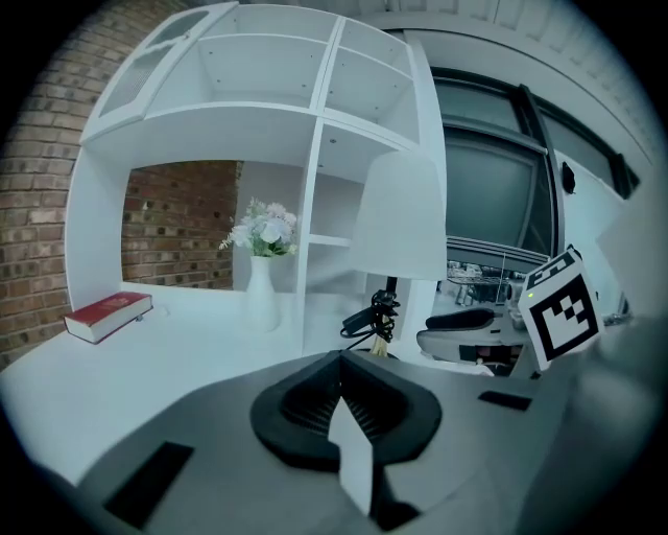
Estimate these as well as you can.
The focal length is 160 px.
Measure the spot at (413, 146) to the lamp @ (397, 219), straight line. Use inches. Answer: 11.9
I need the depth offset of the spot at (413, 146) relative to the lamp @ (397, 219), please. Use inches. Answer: 5.2
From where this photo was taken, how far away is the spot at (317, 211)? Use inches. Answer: 21.9
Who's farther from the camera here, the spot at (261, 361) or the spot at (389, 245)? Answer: spot at (261, 361)
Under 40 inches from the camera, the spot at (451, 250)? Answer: Yes.
